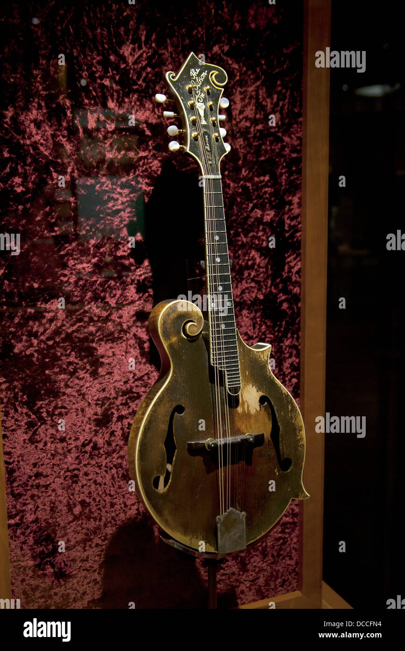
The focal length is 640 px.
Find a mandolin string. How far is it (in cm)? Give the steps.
Pixel: (212, 319)
Endpoints: (192, 91), (221, 514)
Size in the image = √((221 − 192)² + (514 − 91)²) = 424 px
True size ≈ 56.7 cm
Distance from the camera = focal length × true size / size in the image = 640 × 56.7 / 424 = 85.6 cm
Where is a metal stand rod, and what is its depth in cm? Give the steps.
Pixel: (212, 583)
Endpoints: (212, 559), (212, 608)
Size in the image = 608 − 559 = 49 px
True size ≈ 6.9 cm
Distance from the camera = focal length × true size / size in the image = 640 × 6.9 / 49 = 90.1 cm
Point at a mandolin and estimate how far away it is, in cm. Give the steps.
Pixel: (214, 380)
Endpoints: (194, 56), (218, 556)
Size in the image = √((218 − 194)² + (556 − 56)²) = 501 px
True size ≈ 66.9 cm
Distance from the camera = focal length × true size / size in the image = 640 × 66.9 / 501 = 85.5 cm
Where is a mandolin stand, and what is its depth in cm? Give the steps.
Pixel: (208, 564)
Endpoints: (162, 536), (216, 607)
Size in the image = √((216 − 162)² + (607 − 536)²) = 89 px
True size ≈ 12.5 cm
Distance from the camera = focal length × true size / size in the image = 640 × 12.5 / 89 = 89.9 cm
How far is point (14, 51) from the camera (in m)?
0.90
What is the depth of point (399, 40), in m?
0.89
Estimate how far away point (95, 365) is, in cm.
97.7
